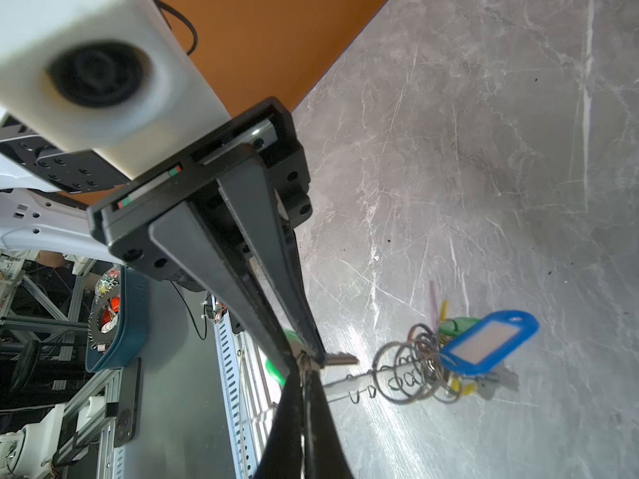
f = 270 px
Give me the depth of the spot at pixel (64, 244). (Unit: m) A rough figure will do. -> Somewhere near 0.32 m.
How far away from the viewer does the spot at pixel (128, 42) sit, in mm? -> About 49 mm.
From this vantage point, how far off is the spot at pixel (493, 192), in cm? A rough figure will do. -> I'd say 31 cm.
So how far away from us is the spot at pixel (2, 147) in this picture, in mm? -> Roughly 162 mm.
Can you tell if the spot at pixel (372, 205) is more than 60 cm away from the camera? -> no
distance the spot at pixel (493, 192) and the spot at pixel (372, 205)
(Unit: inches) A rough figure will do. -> It's about 6 in.
